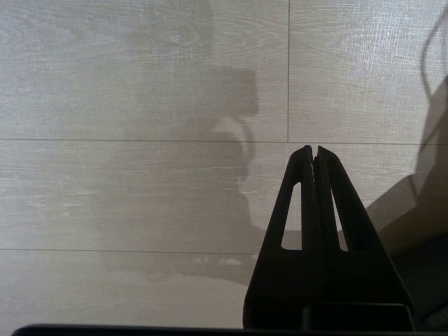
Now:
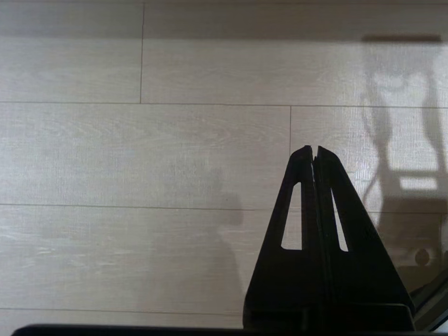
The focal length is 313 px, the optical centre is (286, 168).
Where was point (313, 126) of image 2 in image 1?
[324, 22]
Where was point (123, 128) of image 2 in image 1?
[38, 26]
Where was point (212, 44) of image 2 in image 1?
out of view
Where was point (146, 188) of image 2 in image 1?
[96, 115]
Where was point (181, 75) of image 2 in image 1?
out of view
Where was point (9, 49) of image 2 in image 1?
out of view
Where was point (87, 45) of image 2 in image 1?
out of view
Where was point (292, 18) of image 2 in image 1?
out of view
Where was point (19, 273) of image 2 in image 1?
out of view
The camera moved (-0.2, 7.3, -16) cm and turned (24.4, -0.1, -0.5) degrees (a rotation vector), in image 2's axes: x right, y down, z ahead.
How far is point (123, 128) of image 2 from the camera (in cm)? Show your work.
Match in image 1: (38, 26)
Lens distortion: small
Without the rotation = (38, 26) rotated by (-24.4, 0.1, 0.5) degrees = (62, 166)
Disparity in x = 62 − 123 = -61 px
Pixels from centre = 62 − 286 = -224 px
Depth = (focal length × move right − pixels from centre × move ahead) / disparity = (313 × (-0.2) − (-224) × (-16)) / (-61) = (-62.6 − 3584) / (-61) = -3646.6 / (-61) = 59.8 cm
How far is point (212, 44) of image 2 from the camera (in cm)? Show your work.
Match in image 1: out of view, so can't triangulate
Depth by eye ≈ 59.2 cm
